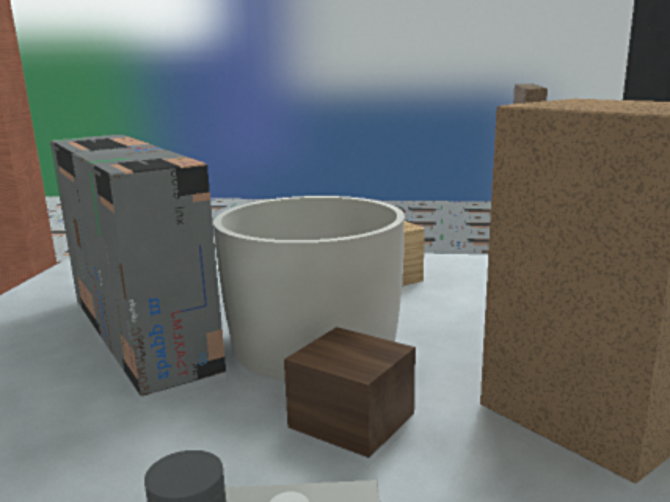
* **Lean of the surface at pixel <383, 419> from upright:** 0 degrees
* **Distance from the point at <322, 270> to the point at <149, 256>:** 85 millimeters
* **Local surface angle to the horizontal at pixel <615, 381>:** 90 degrees
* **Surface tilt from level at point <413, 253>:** 90 degrees
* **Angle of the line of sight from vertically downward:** 73 degrees
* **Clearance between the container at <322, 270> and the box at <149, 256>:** 6 millimeters
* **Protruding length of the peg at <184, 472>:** 26 millimeters
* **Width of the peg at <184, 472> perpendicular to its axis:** 24 millimeters
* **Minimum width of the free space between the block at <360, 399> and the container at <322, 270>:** 7 millimeters
